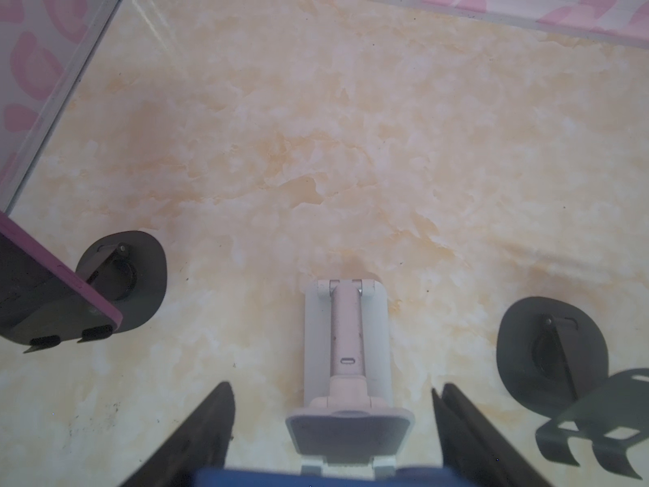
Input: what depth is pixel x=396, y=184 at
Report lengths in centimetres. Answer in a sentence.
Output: The range from the camera to pixel x=396, y=184 is 24.8 centimetres.
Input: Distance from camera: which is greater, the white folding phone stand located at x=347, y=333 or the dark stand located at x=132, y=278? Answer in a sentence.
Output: For the white folding phone stand located at x=347, y=333 versus the dark stand located at x=132, y=278, the deeper object is the dark stand.
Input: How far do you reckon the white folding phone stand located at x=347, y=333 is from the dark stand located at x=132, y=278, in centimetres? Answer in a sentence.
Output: Measured in 3D, the distance from the white folding phone stand located at x=347, y=333 to the dark stand located at x=132, y=278 is 19.2 centimetres.
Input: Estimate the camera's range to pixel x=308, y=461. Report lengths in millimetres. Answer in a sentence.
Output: From the viewpoint of this photo, pixel x=308, y=461 is 190 millimetres away.
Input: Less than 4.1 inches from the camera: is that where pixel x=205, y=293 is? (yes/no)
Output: no
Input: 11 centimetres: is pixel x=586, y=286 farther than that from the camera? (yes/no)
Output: yes
